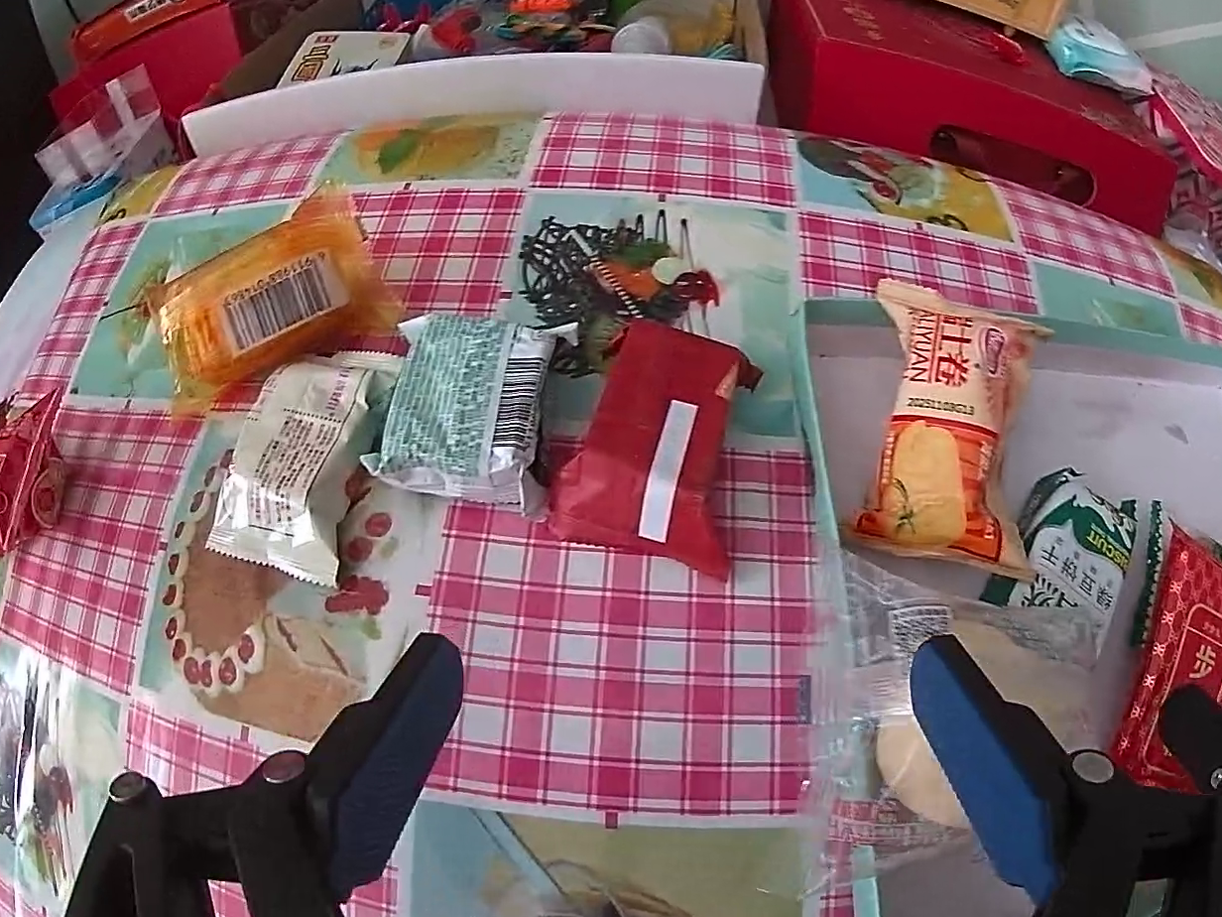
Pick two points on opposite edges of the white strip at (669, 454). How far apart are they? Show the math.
Physical size ≈ 4.5 cm
Endpoints: (648, 540), (683, 401)
Apparent size = sqrt((683 - 648)^2 + (540 - 401)^2) = 143 px
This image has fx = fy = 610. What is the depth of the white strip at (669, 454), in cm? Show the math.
Distance from the camera = focal length * physical size / apparent size = 610 * 4.5 / 143 = 19.2 cm
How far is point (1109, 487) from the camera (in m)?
0.21
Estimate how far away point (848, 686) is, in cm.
12.8
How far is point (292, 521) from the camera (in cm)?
17.0
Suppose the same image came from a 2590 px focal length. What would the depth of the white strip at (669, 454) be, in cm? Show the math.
Distance from the camera = focal length * physical size / apparent size = 2590 * 4.5 / 143 = 81.5 cm
